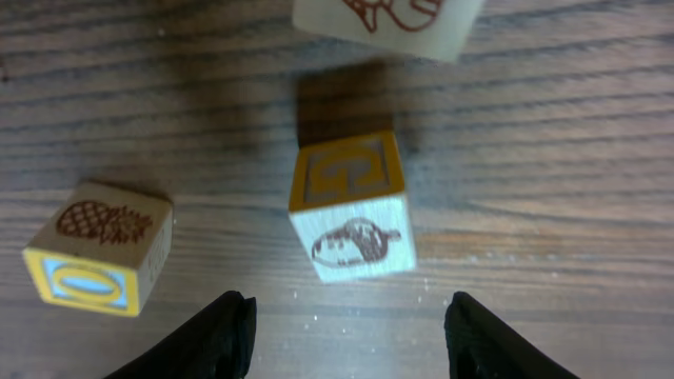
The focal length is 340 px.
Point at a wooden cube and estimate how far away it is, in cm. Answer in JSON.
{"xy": [97, 252], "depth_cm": 10.0}
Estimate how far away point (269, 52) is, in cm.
8.8
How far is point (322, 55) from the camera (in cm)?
8.8
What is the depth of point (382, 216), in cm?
8.5
